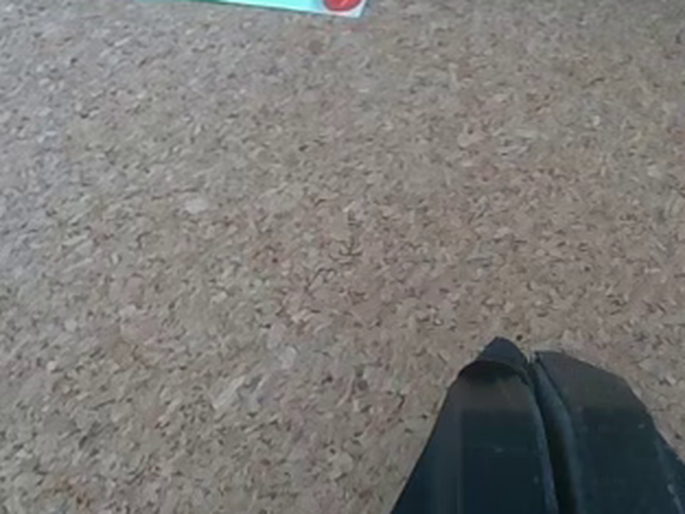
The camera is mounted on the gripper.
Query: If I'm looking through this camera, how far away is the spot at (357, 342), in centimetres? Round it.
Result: About 11 cm.
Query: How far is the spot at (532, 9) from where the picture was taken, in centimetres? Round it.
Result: The camera is 16 cm from the spot at (532, 9).
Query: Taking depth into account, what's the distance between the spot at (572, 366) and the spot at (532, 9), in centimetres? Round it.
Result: About 9 cm apart.
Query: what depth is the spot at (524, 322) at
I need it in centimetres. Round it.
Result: It's about 11 cm away.
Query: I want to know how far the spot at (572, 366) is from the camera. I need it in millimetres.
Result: It's about 93 mm away.
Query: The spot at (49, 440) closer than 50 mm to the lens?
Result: No
